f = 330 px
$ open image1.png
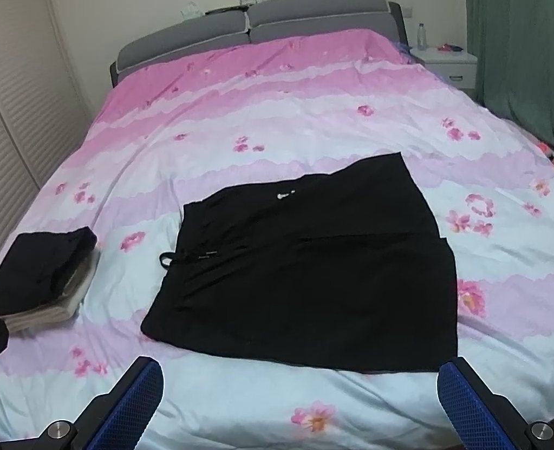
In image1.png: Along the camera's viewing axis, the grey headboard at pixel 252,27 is 178.8 cm out.
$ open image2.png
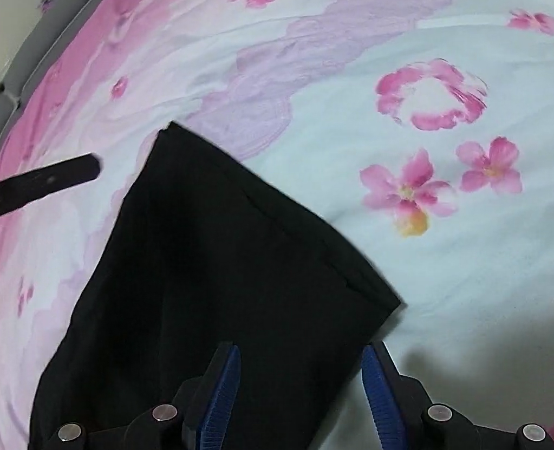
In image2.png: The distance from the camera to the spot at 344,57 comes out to 23.6 cm.
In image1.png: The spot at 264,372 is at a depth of 42.5 cm.
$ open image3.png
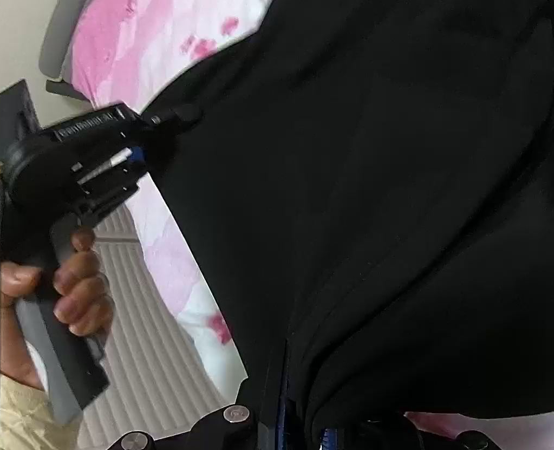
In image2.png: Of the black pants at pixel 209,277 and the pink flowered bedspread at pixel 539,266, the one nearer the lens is the pink flowered bedspread.
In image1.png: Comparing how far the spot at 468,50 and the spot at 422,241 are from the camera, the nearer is the spot at 422,241.
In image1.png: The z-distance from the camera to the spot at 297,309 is 49.8 cm.
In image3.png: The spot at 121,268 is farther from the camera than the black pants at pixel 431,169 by 109.1 cm.
